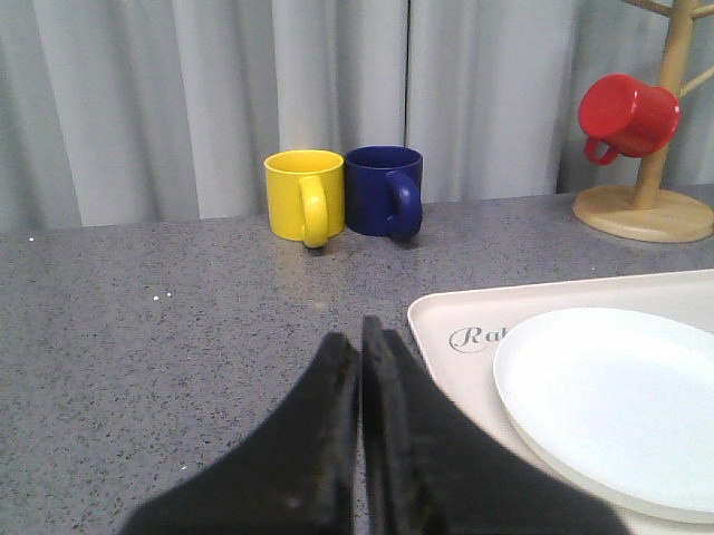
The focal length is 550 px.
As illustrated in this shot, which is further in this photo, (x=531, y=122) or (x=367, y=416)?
(x=531, y=122)

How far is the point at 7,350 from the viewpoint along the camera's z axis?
0.437m

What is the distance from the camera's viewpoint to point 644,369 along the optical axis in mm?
393

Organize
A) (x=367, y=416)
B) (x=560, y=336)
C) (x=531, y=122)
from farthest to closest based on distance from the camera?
1. (x=531, y=122)
2. (x=560, y=336)
3. (x=367, y=416)

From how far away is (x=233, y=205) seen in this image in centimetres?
67.4

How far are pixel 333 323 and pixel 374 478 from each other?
1.185 ft

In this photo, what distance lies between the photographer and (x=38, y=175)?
26.39 inches

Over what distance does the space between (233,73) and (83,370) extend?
1.180 feet

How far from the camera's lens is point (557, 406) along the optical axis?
363 mm

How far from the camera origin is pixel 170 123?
653 millimetres

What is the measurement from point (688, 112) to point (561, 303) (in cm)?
40.6

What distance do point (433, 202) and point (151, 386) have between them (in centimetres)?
42.6

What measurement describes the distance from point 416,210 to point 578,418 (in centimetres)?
26.1

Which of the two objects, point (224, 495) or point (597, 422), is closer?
point (224, 495)

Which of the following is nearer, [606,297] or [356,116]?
[606,297]

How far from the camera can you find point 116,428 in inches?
14.06

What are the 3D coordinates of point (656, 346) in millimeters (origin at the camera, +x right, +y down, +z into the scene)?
(220, 76, 406)

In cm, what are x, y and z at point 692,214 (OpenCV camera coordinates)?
(37.7, -3.2, 62.3)

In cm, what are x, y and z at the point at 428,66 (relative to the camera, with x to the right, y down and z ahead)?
(8.0, -19.9, 62.0)

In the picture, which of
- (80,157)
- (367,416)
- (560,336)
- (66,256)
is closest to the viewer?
(367,416)

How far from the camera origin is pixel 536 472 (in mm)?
68

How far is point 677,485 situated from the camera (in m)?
0.305

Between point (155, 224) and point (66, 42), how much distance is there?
0.700ft
